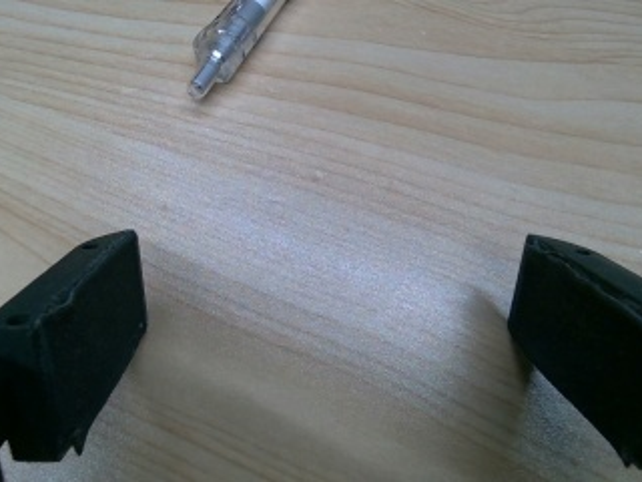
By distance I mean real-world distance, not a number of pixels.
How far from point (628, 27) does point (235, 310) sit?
0.160 m

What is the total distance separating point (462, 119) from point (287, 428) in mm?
97

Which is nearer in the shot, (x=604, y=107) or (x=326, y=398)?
(x=326, y=398)

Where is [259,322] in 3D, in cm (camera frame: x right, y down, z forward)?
(-1.4, 1.9, 9.9)

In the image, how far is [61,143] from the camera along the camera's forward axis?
117mm

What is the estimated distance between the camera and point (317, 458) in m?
0.088

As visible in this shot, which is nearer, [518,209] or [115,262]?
[115,262]

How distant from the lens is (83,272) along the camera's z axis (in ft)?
0.223

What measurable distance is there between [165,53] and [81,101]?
0.100ft

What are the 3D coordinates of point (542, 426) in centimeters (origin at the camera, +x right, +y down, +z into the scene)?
(4.6, 3.9, 9.4)

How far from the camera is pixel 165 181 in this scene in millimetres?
114

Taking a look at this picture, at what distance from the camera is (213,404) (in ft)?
0.297

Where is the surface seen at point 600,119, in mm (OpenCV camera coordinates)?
(82, -36, 133)

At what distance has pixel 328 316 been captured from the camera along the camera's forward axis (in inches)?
3.97

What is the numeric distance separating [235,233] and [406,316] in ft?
0.150

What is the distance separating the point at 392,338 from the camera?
10.0 centimetres

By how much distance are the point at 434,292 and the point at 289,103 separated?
6.8cm

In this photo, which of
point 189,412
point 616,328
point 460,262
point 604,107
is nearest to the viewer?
point 616,328

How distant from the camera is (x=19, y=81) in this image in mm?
127

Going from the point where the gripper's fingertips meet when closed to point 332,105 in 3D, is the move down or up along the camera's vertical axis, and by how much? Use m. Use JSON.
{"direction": "up", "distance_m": 0.047}

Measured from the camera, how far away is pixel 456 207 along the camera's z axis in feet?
0.382

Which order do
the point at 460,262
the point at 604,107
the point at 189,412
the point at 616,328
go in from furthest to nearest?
1. the point at 604,107
2. the point at 460,262
3. the point at 189,412
4. the point at 616,328

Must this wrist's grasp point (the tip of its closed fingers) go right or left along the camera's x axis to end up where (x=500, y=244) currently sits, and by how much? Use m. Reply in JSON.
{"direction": "right", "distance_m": 0.044}

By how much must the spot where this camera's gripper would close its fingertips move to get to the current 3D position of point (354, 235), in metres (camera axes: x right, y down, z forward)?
(0.007, -0.008, -0.002)

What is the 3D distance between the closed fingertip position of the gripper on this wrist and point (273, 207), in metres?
0.020
